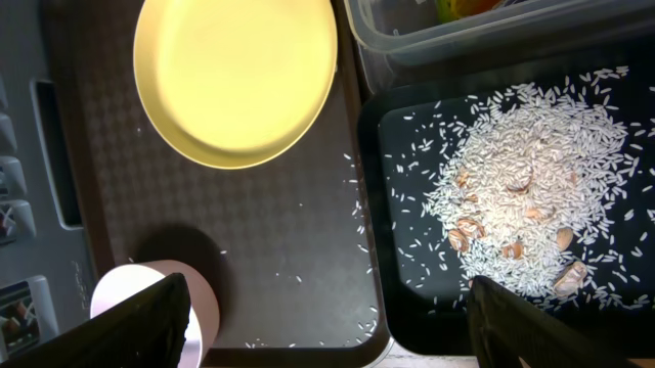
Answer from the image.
Ignoring sideways offset, the black tray @ (431, 332) is ahead of the fingertips along the gripper's pointing direction by 11.3 centimetres.
To aim the arm at the black tray @ (431, 332), jog it 8.2 centimetres to the right and 14.0 centimetres down.
